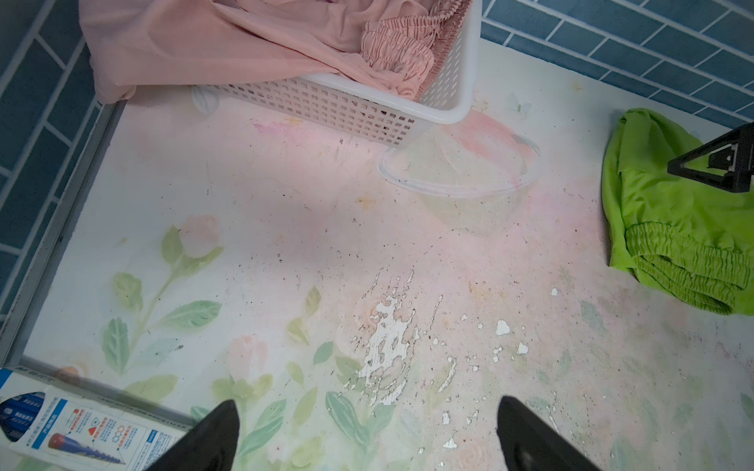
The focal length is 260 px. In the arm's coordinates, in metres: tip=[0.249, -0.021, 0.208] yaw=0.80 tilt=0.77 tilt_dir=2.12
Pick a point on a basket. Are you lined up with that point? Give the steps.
Basket: pixel (326, 99)
Going straight down, the gripper lands at: (319, 361)
Error right in the image ≈ -0.010 m (measured in the arm's xy plane; from this camera angle, the point appears right of the landing spot)
Error up in the image ≈ 0.253 m
Image right, in the arm's axes = (cos(yaw), sin(yaw)) = (cos(0.80), sin(0.80)) = (0.697, 0.717)
Image up, in the arm's axes = (-sin(yaw), cos(yaw)) = (-0.717, 0.697)
Move = error right × image right + error up × image up = -0.010 × (0.697, 0.717) + 0.253 × (-0.717, 0.697) = (-0.188, 0.169) m
New position = tip + move = (0.249, -0.021) + (-0.188, 0.169) = (0.061, 0.148) m
Length of the move = √((-0.188)² + 0.169²) = 0.253 m
Lined up (within 0.02 m)? 0.253 ≥ 0.02, so no
